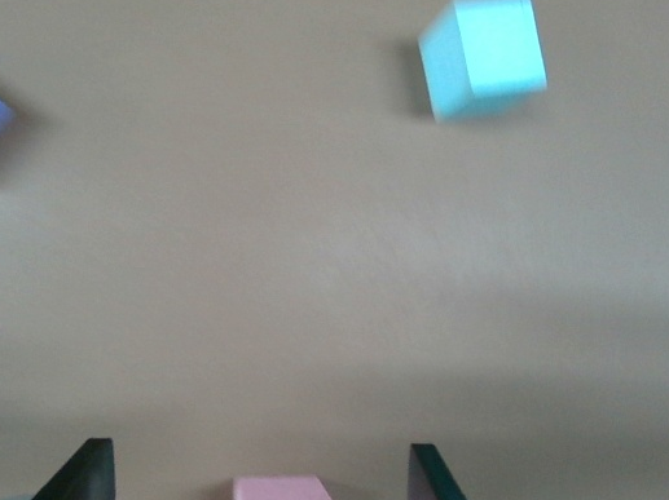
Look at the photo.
1. For alignment with the light-blue cube at 480,52, would you move the gripper left or right?
right
2. How far forward must the end effector still travel before its fingertips draw level with the light-blue cube at 480,52 in cm? Digits only.
18.6
